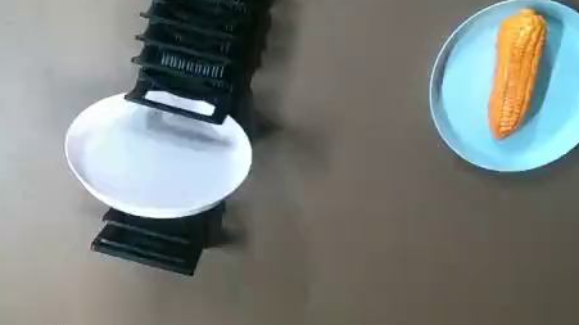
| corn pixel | x=512, y=70 |
